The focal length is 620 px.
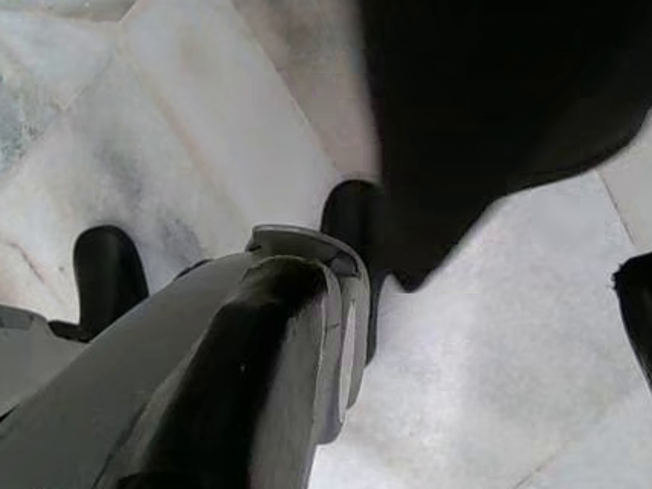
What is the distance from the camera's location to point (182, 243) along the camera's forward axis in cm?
66.3

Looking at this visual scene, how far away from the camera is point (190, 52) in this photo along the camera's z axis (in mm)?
637

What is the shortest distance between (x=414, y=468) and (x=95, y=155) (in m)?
0.466

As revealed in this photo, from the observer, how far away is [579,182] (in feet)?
1.930

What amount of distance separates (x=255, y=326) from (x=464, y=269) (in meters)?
0.562

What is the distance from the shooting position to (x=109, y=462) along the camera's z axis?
0.211 ft

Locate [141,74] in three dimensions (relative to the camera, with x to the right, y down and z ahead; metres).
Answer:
(-0.188, -0.175, 0.648)

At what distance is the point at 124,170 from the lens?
66.4cm

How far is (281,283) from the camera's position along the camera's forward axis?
8.8 centimetres

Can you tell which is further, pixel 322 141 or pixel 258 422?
pixel 322 141

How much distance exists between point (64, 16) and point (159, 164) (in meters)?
0.181

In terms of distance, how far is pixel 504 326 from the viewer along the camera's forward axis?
618 mm

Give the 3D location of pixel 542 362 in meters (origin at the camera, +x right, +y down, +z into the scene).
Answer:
(0.219, 0.119, 0.616)

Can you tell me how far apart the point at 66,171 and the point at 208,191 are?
0.154 m

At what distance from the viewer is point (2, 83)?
677 millimetres

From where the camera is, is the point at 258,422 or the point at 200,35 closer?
the point at 258,422
